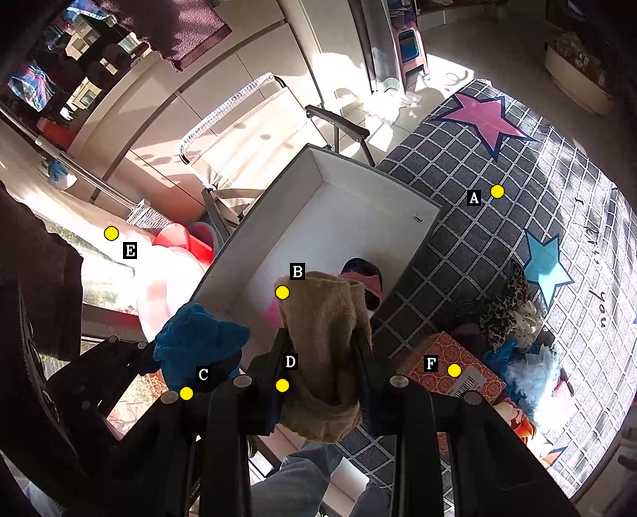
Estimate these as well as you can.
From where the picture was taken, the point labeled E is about twenty-eight inches away.
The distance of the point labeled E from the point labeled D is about forty-two inches.
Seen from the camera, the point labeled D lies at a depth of four inches.
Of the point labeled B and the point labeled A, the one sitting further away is the point labeled A.
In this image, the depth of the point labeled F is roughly six inches.
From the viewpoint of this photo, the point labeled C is four inches away.
